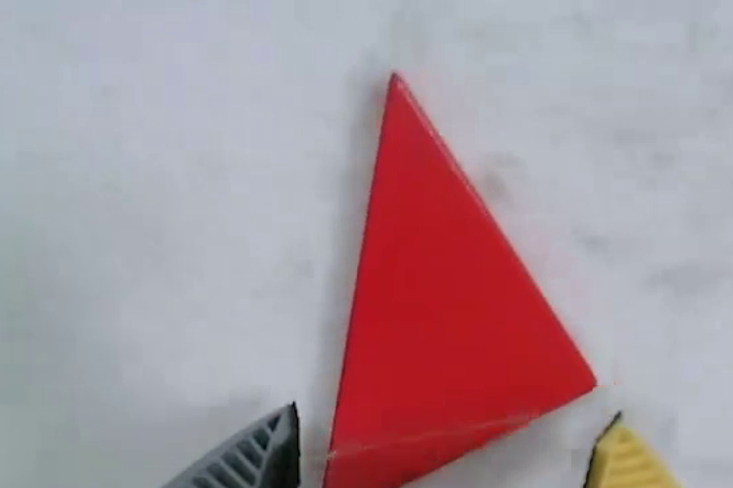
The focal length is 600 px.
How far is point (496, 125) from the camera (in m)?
0.111
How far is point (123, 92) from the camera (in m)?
0.117
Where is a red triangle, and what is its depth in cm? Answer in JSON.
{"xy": [442, 308], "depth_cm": 11.6}
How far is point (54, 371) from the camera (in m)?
0.143
